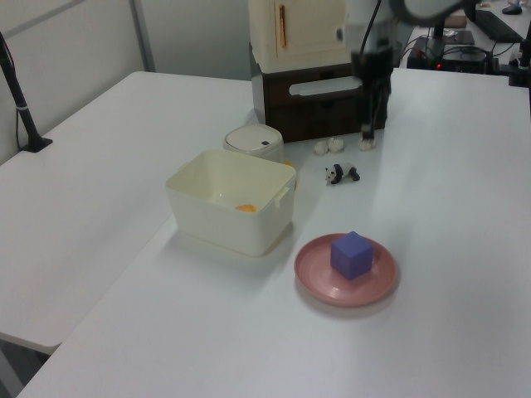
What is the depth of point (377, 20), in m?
0.84
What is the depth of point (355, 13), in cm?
84.5
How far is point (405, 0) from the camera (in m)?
0.73
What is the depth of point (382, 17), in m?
0.84
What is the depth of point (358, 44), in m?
0.87
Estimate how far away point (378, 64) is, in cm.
88.4
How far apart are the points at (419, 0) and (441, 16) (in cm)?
4.6
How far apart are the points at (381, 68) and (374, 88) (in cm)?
4.0
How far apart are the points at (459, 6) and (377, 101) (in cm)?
22.9
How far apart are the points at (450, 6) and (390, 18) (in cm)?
13.2
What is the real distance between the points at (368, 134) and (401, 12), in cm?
24.4
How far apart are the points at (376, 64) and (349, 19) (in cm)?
8.9
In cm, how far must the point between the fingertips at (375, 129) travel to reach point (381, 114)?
4.5
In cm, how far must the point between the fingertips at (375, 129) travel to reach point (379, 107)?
5.2
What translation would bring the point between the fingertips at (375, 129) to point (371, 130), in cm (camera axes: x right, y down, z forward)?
-1.9, 0.9, -5.2
